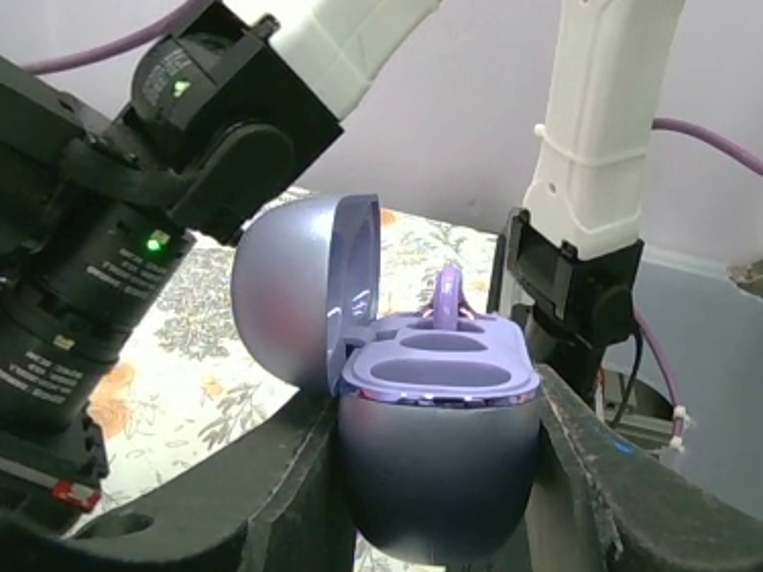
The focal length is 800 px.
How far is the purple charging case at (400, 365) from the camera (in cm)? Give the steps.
Real size ≈ 5.2 cm
Opposite edges: (298, 202), (507, 537)
Apparent size = √((507 - 298)² + (537 - 202)²) = 395 px
Depth = focal length · real size / apparent size = 800 · 5.2 / 395 = 10.5 cm
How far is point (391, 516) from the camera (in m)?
0.101
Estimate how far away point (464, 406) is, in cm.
9.8
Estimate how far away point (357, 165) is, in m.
0.855
